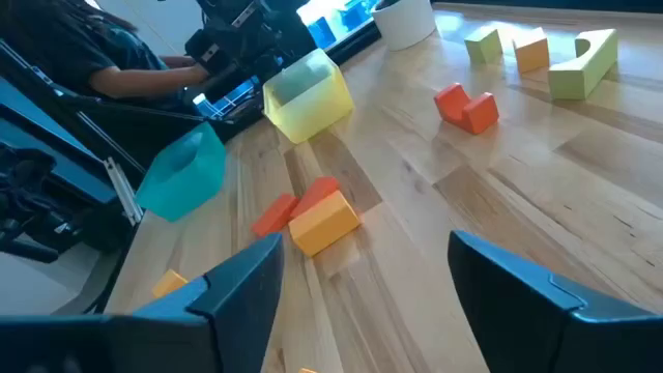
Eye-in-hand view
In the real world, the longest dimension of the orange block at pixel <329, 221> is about 0.06 m.
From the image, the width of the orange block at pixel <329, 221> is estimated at 0.04 m.
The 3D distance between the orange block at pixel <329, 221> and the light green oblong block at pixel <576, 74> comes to 0.25 m.
